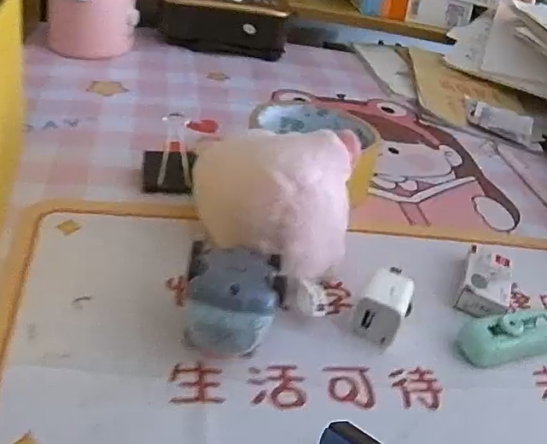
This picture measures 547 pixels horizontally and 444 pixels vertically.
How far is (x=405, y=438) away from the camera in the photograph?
27.1 cm

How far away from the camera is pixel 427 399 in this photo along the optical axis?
0.294 m

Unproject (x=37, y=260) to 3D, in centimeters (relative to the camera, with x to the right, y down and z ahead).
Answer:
(-12.4, 2.0, 32.1)

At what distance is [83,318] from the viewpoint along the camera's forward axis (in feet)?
0.959

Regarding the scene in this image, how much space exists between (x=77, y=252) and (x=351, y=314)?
0.495 ft

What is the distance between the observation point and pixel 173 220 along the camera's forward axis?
0.374 metres

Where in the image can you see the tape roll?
(305, 119)

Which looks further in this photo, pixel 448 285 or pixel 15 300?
pixel 448 285

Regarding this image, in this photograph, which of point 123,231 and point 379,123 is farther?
point 379,123

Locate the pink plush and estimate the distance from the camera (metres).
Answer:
[276, 193], 0.299 metres

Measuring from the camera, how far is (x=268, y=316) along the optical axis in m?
0.263

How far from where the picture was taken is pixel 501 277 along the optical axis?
363mm

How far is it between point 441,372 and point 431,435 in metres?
0.042

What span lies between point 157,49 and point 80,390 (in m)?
0.428

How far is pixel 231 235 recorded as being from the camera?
0.319 m

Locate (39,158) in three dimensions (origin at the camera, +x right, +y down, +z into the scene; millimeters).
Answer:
(-155, -44, 406)

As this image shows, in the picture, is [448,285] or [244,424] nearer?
[244,424]

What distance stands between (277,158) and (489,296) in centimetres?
14.7

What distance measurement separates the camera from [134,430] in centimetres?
24.6
